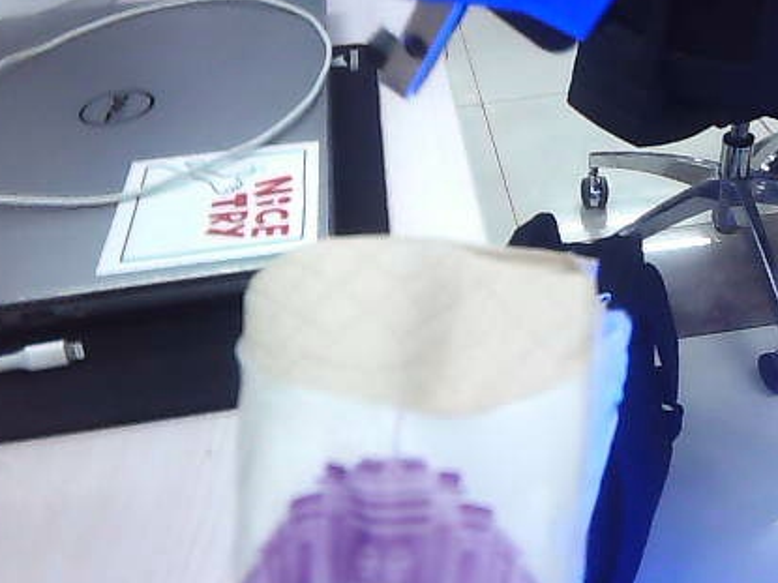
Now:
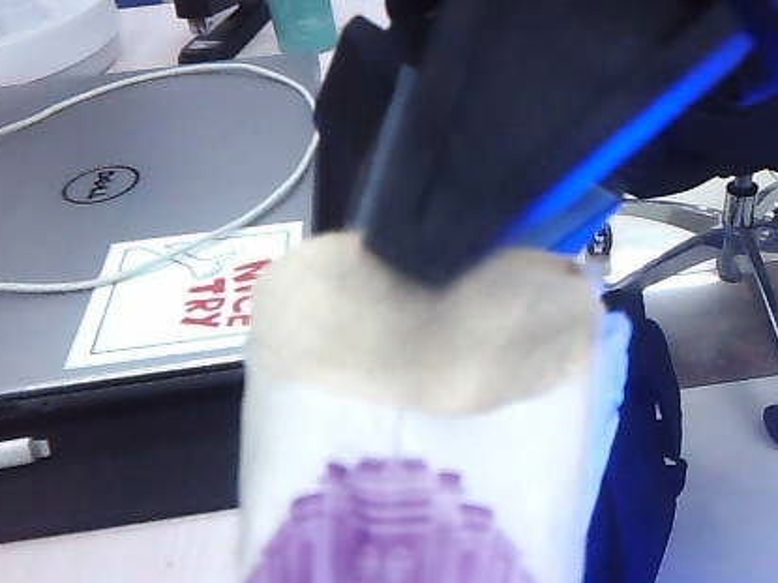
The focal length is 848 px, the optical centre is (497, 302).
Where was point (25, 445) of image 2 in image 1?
[60, 347]
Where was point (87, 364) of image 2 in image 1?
[117, 272]
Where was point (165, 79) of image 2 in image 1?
[174, 9]
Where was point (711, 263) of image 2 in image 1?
[707, 214]
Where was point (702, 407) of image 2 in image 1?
[698, 356]
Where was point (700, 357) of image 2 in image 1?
[697, 307]
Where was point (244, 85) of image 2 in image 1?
[252, 14]
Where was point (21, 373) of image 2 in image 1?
[52, 280]
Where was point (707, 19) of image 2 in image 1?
moved
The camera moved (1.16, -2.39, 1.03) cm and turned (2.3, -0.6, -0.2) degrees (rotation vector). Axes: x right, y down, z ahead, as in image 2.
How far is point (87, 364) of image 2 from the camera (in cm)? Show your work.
Same point in image 1: (117, 272)
Lens distortion: small
Without the rotation = (117, 272) rotated by (-2.3, 0.6, 0.2) degrees = (128, 305)
Shift in y = 305 - 364 = -59 px
Pixels from centre = 305 - 302 = 3 px
Depth = (focal length * move down - pixels from centre * move ahead) / shift = (848 * (-2.39) - 3 * 1.03) / (-59) = (-2026.72 - 3.09) / (-59) = -2029.81 / (-59) = 34.4 cm
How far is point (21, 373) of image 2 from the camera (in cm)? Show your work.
Same point in image 1: (52, 280)
Lens distortion: small
Without the rotation = (52, 280) rotated by (-2.3, 0.6, 0.2) degrees = (63, 313)
Shift in y = 313 - 373 = -60 px
Pixels from centre = 313 - 302 = 11 px
Depth = (focal length * move down - pixels from centre * move ahead) / shift = (848 * (-2.39) - 11 * 1.03) / (-60) = (-2026.72 - 11.33) / (-60) = -2038.05 / (-60) = 34.0 cm
